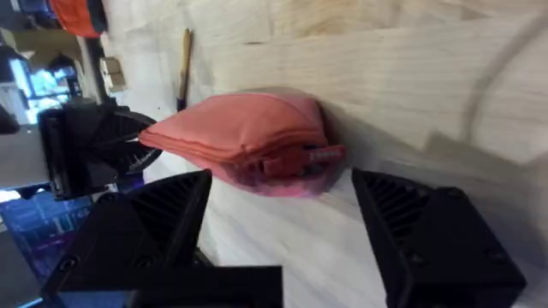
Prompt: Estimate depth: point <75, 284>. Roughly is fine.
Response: 10 centimetres

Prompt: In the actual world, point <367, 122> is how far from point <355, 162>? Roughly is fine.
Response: 3 centimetres

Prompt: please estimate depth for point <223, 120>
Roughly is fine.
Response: 24 centimetres

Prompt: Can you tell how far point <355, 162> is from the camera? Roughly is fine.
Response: 23 centimetres

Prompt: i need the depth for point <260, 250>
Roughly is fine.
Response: 40 centimetres

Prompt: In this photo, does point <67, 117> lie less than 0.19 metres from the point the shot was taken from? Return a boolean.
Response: false

